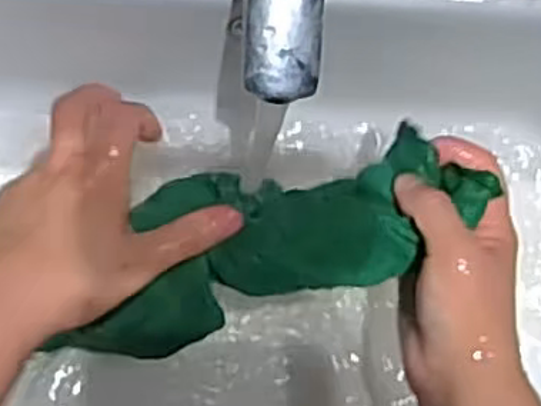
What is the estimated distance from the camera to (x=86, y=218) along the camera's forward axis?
42.9 cm

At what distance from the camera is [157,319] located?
18.87 inches

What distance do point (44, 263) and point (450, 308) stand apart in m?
0.19

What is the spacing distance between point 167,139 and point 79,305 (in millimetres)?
181

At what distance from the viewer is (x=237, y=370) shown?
1.870ft

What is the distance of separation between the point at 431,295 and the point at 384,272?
0.04 m

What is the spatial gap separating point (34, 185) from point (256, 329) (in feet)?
0.63

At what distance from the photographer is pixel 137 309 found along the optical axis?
0.48 meters

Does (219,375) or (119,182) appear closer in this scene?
(119,182)

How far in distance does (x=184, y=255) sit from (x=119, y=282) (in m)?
0.04

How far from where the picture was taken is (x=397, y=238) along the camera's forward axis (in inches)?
17.65

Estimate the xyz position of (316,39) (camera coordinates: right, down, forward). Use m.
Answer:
(0.018, -0.066, 0.361)

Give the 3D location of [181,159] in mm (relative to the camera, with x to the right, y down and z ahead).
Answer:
(-56, -28, 575)

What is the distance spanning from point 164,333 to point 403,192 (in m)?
0.15

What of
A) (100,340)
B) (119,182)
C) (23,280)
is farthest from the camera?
(100,340)

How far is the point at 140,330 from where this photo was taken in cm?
48.3

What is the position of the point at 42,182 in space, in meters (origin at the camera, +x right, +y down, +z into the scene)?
(-0.111, -0.010, 0.440)

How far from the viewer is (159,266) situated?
43.2 centimetres

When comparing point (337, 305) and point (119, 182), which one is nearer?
point (119, 182)

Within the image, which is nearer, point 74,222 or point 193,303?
point 74,222

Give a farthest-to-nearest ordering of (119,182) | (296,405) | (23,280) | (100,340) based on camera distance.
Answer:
1. (296,405)
2. (100,340)
3. (119,182)
4. (23,280)

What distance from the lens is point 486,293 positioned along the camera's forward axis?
0.43m

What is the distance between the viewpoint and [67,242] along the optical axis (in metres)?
0.42
